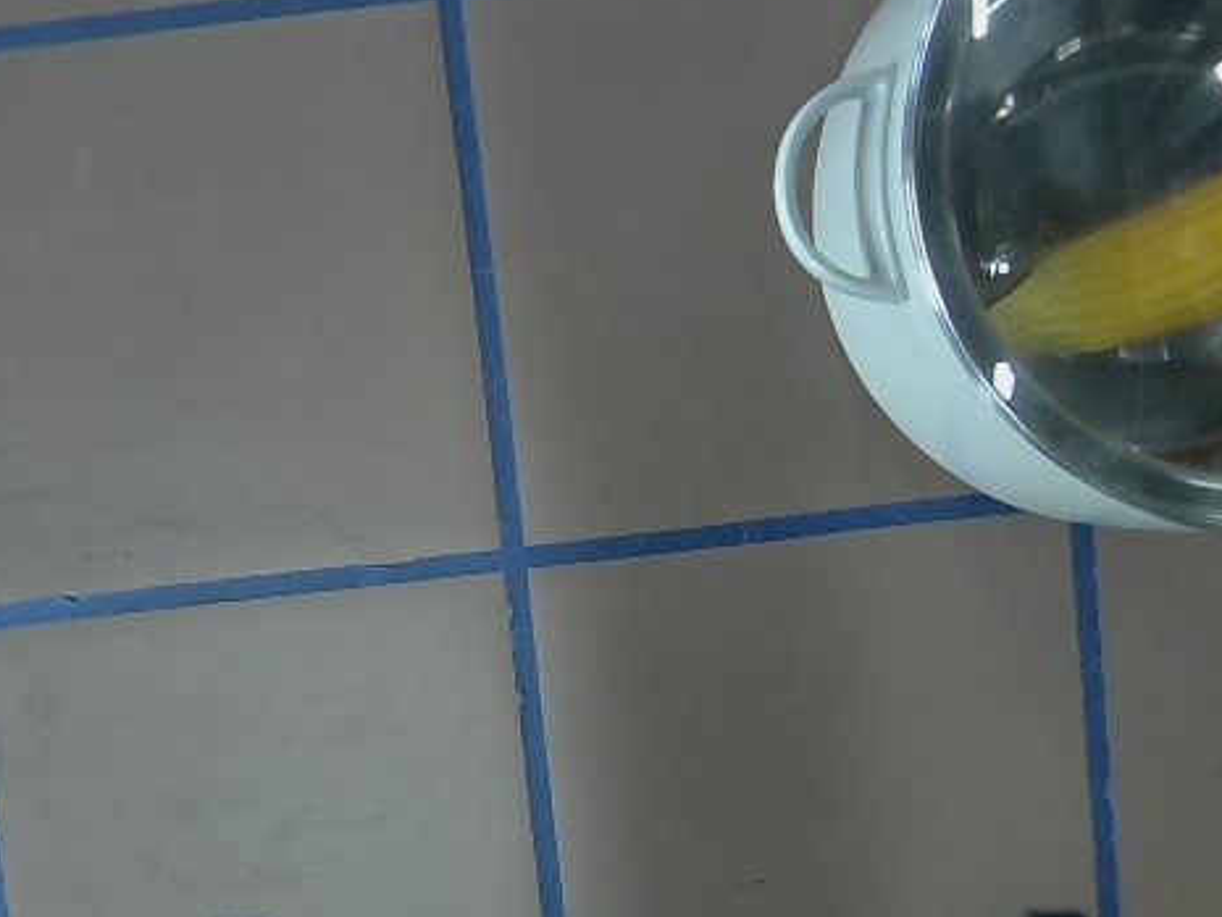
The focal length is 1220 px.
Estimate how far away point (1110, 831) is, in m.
0.523
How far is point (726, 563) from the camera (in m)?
0.515
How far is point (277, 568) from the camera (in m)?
0.515
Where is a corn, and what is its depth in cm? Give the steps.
Position in the image: (1178, 266)
Edge pixels: (1153, 209), (1197, 327)
Span in the image = √((1197 - 1153)² + (327 - 209)²) = 126 px
Real span ≈ 4.4 cm
Depth = focal length · real span / span in the image = 1220 · 4.4 / 126 = 42.6 cm
